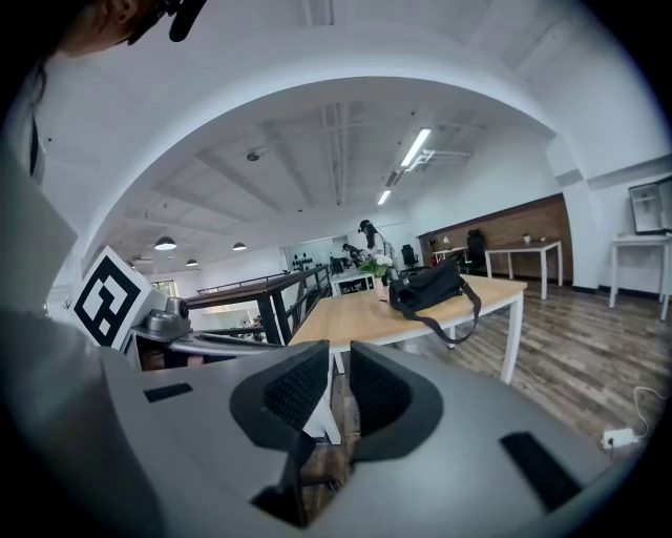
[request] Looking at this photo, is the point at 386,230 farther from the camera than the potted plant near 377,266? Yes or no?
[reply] yes
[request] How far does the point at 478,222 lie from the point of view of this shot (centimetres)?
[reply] about 283.8 centimetres
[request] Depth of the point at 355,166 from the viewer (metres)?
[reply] about 3.860 metres
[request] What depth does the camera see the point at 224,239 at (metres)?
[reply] about 5.490 metres
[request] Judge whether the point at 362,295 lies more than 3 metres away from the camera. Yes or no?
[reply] no
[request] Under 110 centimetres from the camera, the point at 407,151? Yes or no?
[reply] no
